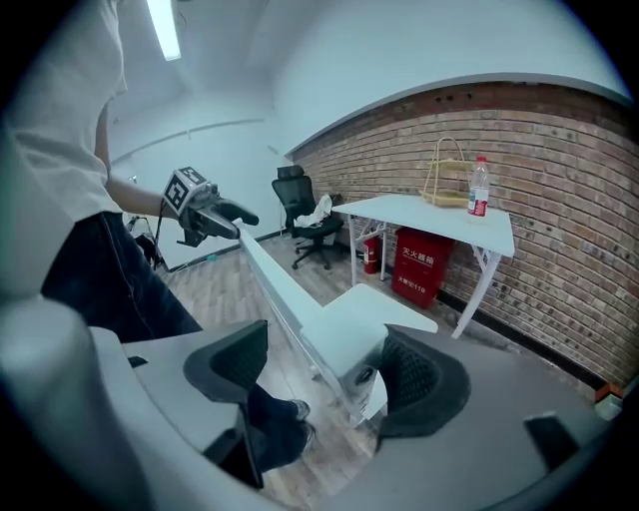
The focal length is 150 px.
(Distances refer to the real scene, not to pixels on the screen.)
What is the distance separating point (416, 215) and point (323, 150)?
5.073 feet

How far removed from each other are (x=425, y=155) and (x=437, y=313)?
42.80 inches

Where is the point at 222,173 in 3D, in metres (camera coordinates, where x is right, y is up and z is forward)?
(-1.597, 1.282, 2.025)

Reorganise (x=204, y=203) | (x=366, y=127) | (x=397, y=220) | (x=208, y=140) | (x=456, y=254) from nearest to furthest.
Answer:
(x=204, y=203)
(x=397, y=220)
(x=456, y=254)
(x=366, y=127)
(x=208, y=140)

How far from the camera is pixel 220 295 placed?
4.645ft

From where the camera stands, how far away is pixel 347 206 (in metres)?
0.83

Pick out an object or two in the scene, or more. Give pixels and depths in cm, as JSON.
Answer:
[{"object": "chair", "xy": [291, 198], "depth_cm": 168.8}]

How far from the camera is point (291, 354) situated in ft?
2.71

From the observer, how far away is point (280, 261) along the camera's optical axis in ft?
6.25

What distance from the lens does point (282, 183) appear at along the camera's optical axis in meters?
1.62

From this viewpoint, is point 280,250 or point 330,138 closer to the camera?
point 330,138

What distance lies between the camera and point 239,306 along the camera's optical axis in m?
1.25

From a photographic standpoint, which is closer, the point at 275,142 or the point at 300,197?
the point at 300,197

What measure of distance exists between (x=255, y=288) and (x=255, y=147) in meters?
2.29

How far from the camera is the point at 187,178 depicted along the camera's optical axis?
0.703 ft

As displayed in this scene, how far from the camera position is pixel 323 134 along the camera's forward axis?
147.6 centimetres

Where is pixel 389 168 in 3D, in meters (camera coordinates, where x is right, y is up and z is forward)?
(0.527, 0.647, 1.015)

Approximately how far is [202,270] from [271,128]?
2.61 metres
